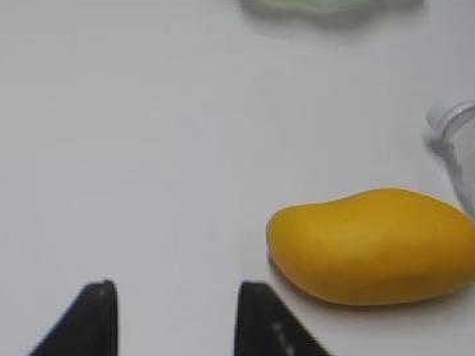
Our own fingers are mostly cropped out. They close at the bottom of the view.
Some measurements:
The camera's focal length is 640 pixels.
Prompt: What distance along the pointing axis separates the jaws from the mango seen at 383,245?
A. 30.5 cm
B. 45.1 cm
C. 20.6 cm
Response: C. 20.6 cm

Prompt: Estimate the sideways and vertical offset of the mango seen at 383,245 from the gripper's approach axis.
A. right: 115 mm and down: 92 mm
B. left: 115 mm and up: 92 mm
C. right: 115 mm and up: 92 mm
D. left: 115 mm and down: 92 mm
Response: A. right: 115 mm and down: 92 mm

